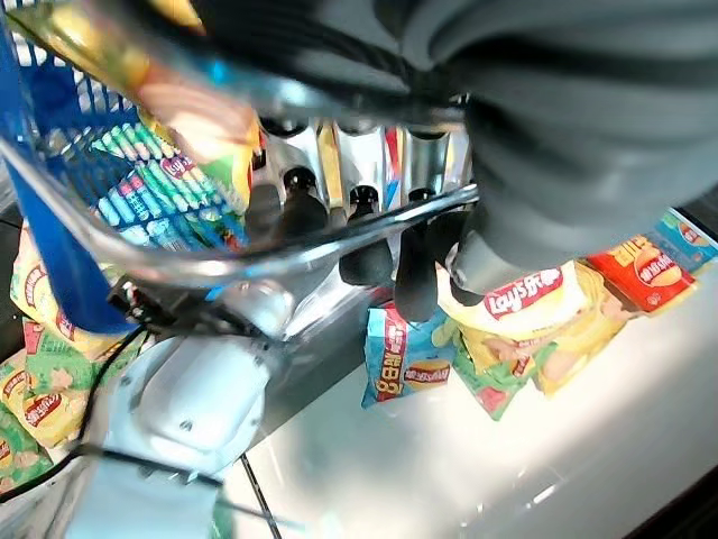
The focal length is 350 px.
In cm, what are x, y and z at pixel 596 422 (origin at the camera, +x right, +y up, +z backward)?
(35.1, -20.3, -53.9)

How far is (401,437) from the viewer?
558 millimetres

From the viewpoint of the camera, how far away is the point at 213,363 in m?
0.170

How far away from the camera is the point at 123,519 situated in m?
0.143

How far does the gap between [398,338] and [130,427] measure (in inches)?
12.64

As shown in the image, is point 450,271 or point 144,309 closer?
point 450,271

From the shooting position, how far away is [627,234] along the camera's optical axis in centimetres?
6.9

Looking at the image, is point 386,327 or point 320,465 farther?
point 320,465

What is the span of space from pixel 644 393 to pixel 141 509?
2.152ft

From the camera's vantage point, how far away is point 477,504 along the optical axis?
0.533 m

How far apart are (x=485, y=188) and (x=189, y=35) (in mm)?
64

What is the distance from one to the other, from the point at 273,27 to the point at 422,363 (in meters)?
0.440

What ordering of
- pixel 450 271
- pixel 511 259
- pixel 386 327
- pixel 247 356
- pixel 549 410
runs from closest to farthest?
pixel 511 259 < pixel 450 271 < pixel 247 356 < pixel 386 327 < pixel 549 410

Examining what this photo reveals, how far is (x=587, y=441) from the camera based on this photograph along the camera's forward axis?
536 millimetres

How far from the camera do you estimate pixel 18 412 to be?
60.1cm

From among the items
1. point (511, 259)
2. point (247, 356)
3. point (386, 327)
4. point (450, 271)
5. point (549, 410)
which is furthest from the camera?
point (549, 410)

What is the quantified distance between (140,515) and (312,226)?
0.463 ft

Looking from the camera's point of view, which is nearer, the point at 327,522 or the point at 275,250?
the point at 275,250

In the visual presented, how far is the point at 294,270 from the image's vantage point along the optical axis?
9.5cm

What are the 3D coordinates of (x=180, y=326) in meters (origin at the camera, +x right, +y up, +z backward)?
(-0.094, -0.018, -0.178)

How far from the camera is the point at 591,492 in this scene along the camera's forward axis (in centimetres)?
52.4

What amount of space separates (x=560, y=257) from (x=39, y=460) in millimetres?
889

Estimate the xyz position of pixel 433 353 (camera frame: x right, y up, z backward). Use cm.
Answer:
(8.8, -8.4, -46.2)
